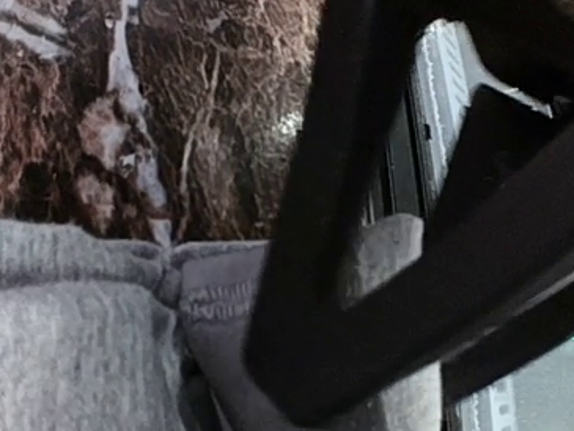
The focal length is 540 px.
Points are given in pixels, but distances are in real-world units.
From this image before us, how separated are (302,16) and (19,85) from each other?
0.111 m

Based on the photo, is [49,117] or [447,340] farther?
[49,117]

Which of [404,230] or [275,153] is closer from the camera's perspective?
[404,230]

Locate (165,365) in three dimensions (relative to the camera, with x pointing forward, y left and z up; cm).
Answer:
(9.1, 2.1, -2.6)

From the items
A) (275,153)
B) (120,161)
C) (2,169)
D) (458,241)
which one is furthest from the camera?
(275,153)

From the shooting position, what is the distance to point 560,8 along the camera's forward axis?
5.4cm

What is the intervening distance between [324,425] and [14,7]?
0.300 feet

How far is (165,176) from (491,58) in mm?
76

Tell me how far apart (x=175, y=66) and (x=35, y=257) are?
0.191ft

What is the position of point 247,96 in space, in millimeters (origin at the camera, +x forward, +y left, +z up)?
(138, 10, 31)

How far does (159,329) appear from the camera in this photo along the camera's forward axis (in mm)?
92

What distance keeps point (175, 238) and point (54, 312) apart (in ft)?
0.122

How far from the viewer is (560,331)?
9.2 cm

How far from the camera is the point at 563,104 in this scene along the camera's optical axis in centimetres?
10.6

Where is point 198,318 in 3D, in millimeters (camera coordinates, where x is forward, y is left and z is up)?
(93, 16, -18)

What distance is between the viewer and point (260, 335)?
0.076m

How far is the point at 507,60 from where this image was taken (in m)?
0.109

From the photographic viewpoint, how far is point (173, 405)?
90 mm

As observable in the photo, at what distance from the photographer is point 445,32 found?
0.299 metres

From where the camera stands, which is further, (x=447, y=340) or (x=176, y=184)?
(x=176, y=184)

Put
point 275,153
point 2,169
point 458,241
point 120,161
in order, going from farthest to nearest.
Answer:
point 275,153, point 120,161, point 2,169, point 458,241

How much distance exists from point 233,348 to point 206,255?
0.022 metres

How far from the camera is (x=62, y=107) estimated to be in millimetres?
93
